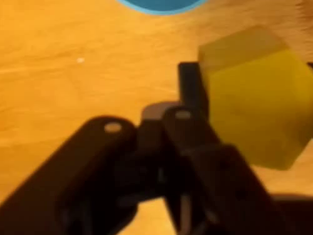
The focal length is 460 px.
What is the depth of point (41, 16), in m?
0.371
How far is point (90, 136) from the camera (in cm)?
11.3
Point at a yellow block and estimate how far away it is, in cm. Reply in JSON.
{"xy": [262, 108], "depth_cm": 14.3}
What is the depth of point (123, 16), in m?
0.358
